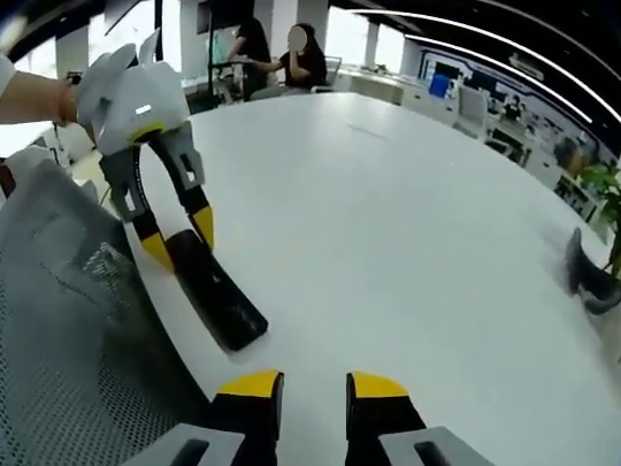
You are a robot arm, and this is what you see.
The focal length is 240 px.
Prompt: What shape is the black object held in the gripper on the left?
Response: It is long and narrow, like a bar with rounded corners.

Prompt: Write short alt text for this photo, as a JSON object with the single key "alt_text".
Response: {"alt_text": "A hand-held gripper with yellow-tipped jaws holds a black object by a white table in an office, with people seated in the background."}

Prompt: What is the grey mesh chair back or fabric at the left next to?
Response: The edge of the white table

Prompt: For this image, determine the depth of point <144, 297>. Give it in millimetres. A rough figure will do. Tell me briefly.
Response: Roughly 190 mm from the viewpoint.

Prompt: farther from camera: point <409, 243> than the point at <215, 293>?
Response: yes

